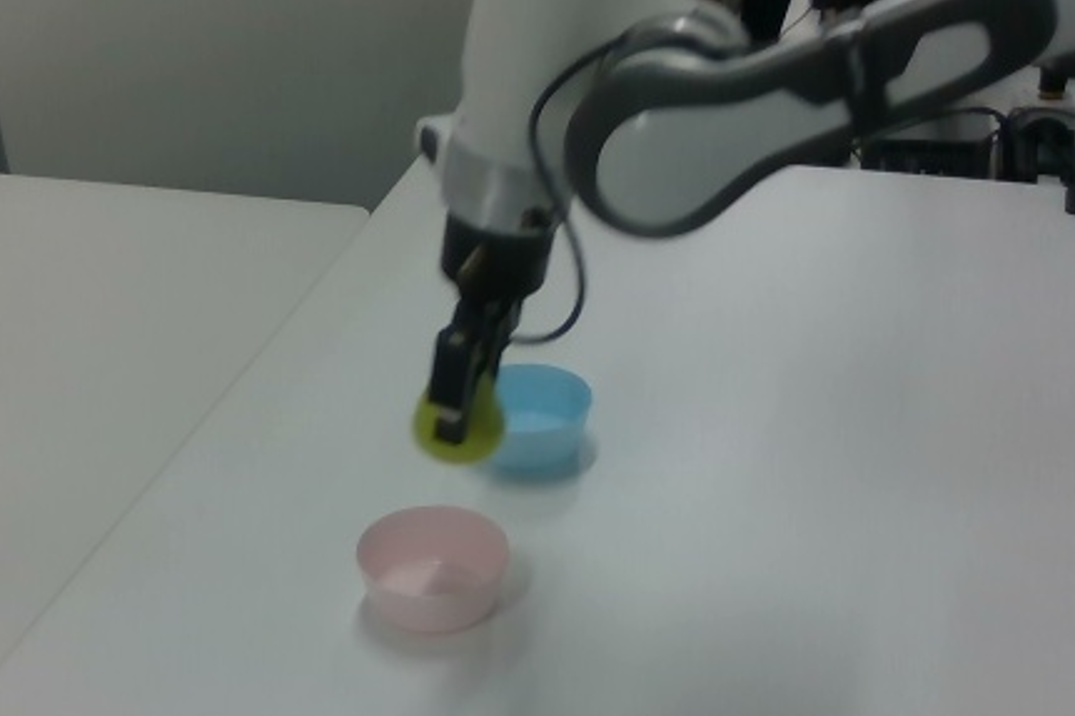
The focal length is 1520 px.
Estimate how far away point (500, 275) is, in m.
1.007
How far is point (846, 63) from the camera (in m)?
0.798
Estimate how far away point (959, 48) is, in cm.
78.6
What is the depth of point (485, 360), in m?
1.053
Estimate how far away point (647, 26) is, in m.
0.895
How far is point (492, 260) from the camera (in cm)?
100.0
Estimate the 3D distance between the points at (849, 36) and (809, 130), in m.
0.051
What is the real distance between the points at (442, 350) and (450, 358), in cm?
0.7
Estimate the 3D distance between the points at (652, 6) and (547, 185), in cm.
12.3
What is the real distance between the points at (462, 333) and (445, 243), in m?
0.062
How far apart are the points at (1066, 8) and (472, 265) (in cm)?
37.5
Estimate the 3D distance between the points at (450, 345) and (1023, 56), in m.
0.380
